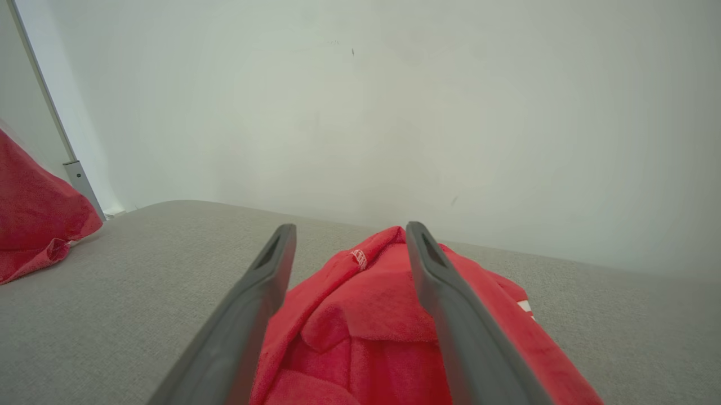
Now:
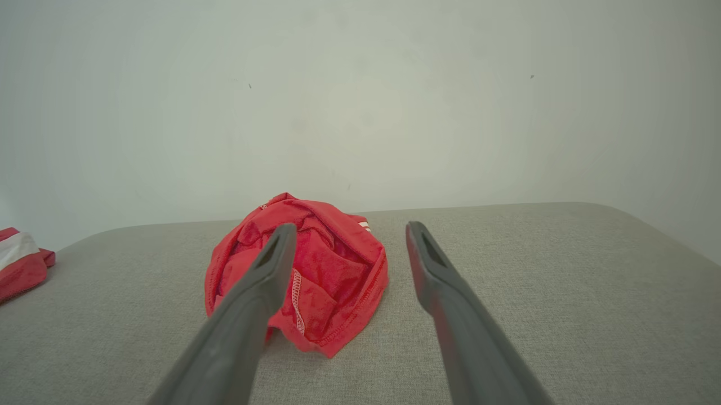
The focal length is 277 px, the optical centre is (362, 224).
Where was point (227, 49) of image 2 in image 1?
out of view
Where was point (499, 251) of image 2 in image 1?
out of view
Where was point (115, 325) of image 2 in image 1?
[108, 366]
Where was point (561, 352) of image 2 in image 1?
out of view
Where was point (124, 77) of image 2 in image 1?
[227, 18]
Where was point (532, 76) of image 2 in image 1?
out of view
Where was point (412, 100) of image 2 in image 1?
[605, 92]
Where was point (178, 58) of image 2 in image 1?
out of view
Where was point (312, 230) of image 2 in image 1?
hidden
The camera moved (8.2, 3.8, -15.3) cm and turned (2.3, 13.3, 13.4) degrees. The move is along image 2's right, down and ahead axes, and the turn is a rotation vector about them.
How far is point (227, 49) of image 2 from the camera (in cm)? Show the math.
In image 1: out of view, so can't triangulate
Depth by eye ≈ 57.9 cm
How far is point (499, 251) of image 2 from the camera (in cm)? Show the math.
In image 1: out of view, so can't triangulate
Depth by eye ≈ 34.1 cm
